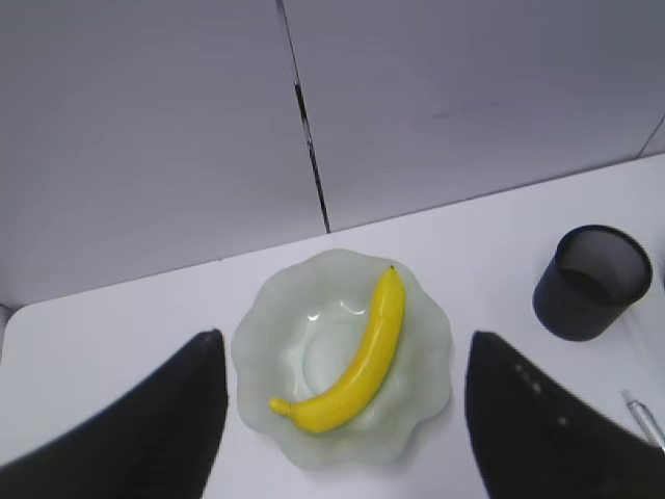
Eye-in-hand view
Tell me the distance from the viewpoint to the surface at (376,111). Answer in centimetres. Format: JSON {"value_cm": 48.4}
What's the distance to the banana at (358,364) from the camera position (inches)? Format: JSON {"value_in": 20.2}
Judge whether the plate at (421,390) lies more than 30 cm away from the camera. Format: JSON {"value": true}
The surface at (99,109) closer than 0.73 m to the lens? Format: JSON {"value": true}
